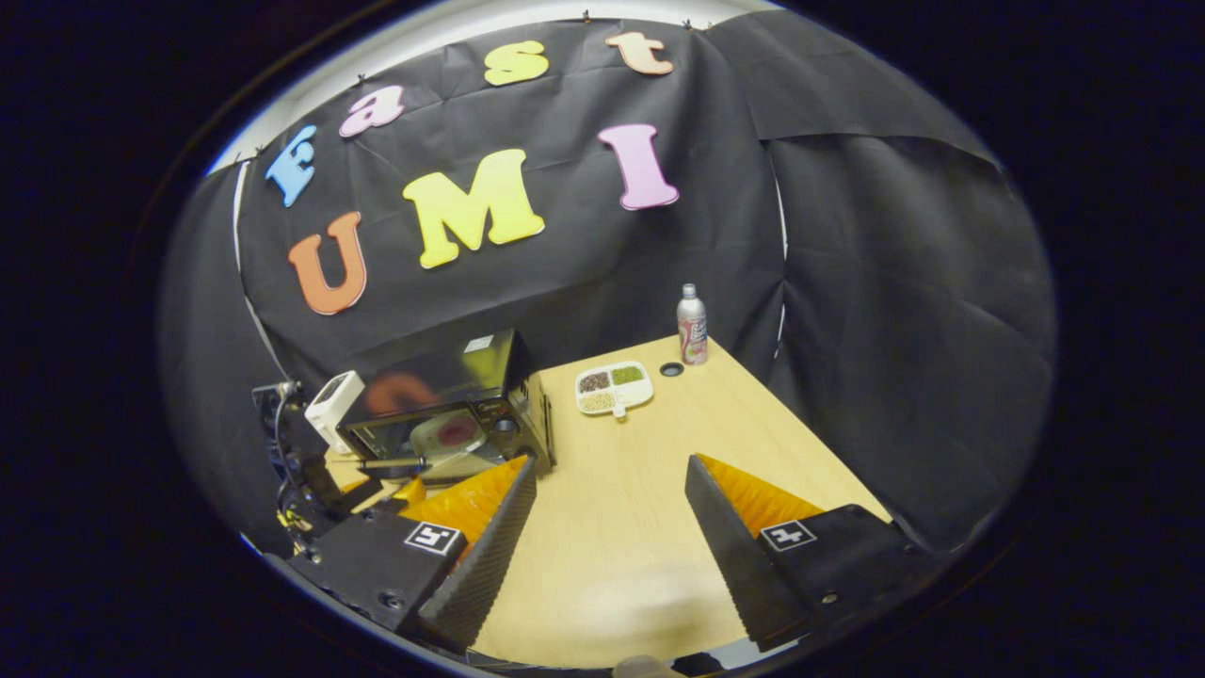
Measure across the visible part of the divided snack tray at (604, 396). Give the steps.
Actual span ≈ 15.8 cm
Opposite edges: (576, 398), (651, 383)
Span in the image = √((651 - 576)² + (398 - 383)²) = 76 px
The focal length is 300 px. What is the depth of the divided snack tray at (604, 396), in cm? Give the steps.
Distance = focal length · actual span / span in the image = 300 · 15.8 / 76 = 62.4 cm
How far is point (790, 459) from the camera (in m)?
0.366
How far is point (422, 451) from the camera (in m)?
0.440
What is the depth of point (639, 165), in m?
0.669
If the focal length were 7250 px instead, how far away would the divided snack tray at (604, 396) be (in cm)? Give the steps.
Distance = focal length · actual span / span in the image = 7250 · 15.8 / 76 = 1507.2 cm
